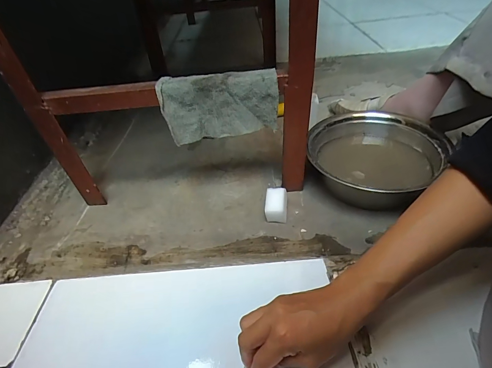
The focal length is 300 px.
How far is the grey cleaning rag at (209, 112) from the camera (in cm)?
44.4
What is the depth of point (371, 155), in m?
0.495
